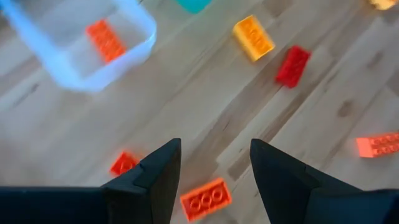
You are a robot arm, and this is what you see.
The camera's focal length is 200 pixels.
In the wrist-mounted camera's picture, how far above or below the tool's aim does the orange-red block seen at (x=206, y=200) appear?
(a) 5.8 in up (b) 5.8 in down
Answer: b
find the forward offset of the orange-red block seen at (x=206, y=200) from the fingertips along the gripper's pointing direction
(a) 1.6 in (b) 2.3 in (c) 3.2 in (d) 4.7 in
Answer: d
